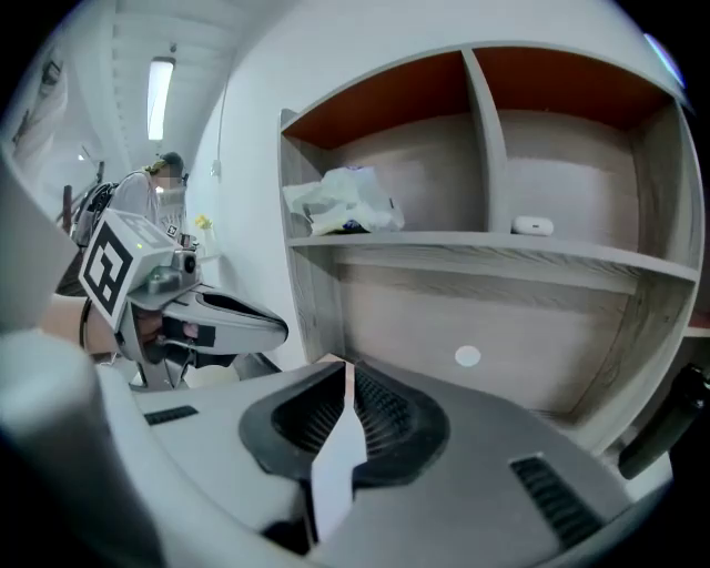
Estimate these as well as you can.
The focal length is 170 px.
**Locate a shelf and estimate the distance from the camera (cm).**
x=487, y=251, 20 cm

